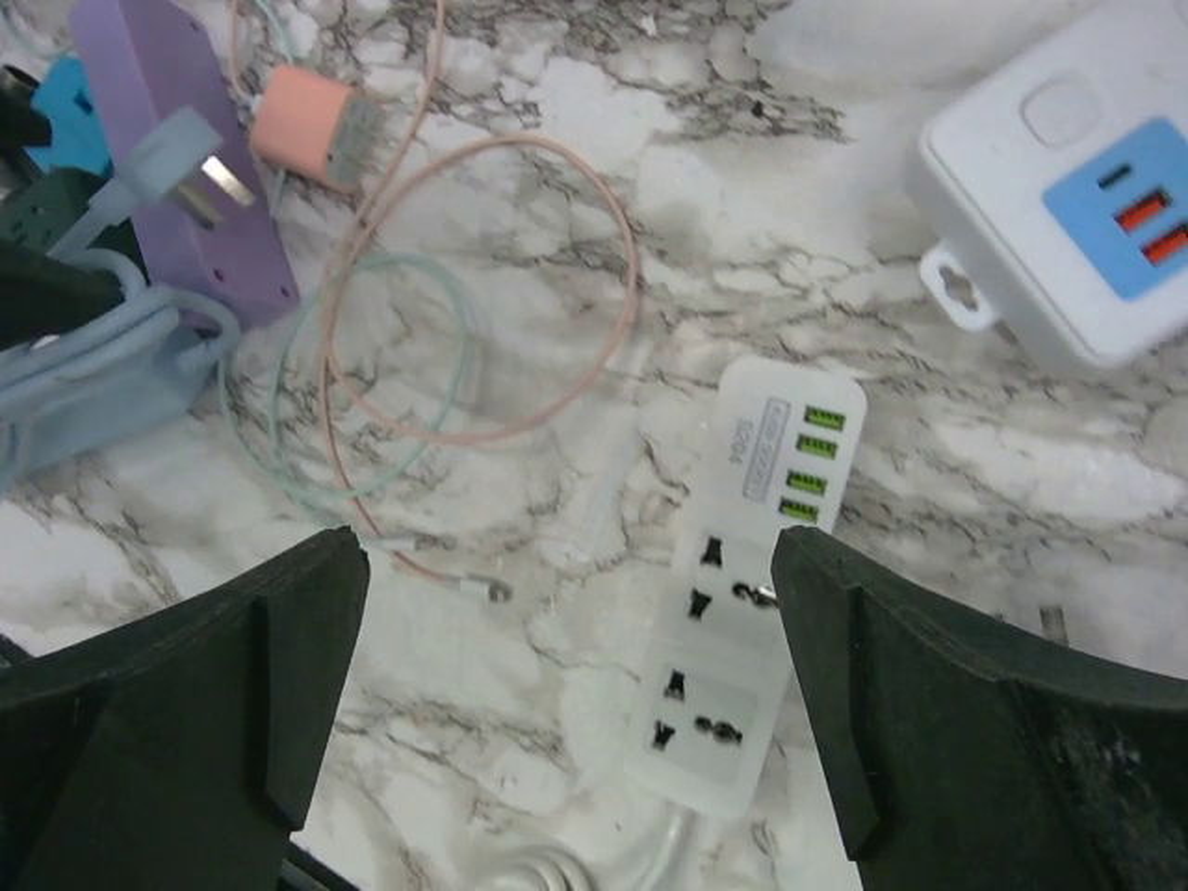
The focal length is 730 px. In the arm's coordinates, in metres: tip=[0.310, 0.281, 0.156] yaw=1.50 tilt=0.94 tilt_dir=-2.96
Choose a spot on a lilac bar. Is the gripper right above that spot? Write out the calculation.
Lilac bar: at (151, 60)
Spot straight below the gripper: (685, 514)
Gap right in the image ~ -0.225 m
Gap up in the image ~ 0.195 m
Image right, in the arm's axes = (cos(yaw), sin(yaw)) = (cos(1.50), sin(1.50)) = (0.071, 0.997)
Image up, in the arm's axes = (-sin(yaw), cos(yaw)) = (-0.997, 0.071)
Move = gap right * image right + gap up * image up = -0.225 * (0.071, 0.997) + 0.195 * (-0.997, 0.071) = (-0.210, -0.210) m
New position = tip + move = (0.310, 0.281) + (-0.210, -0.210) = (0.100, 0.071) m
Distance to move = sqrt((-0.210)**2 + (-0.210)**2) = 0.297 m
Lined up (within 0.02 m)? 0.297 >= 0.02, so no
